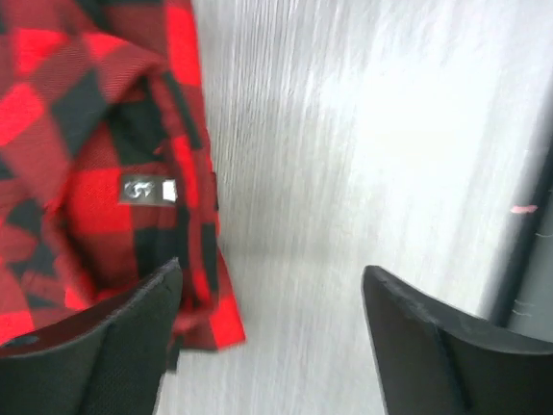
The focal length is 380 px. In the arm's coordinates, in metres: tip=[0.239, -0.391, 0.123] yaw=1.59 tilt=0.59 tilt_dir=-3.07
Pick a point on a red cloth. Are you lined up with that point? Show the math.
Red cloth: at (88, 99)
Where the gripper would land: (282, 204)
Error right in the image ≈ -0.095 m
Error up in the image ≈ 0.066 m
Image right, in the arm's axes = (cos(yaw), sin(yaw)) = (cos(1.59), sin(1.59)) = (-0.019, 1.000)
Image up, in the arm's axes = (-sin(yaw), cos(yaw)) = (-1.000, -0.019)
Move = error right × image right + error up × image up = -0.095 × (-0.019, 1.000) + 0.066 × (-1.000, -0.019) = (-0.064, -0.096) m
Target = tip + move = (0.239, -0.391) + (-0.064, -0.096) = (0.175, -0.487) m
Distance to move = √((-0.064)² + (-0.096)²) = 0.115 m
Lined up (within 0.02 m)? 0.115 ≥ 0.02, so no
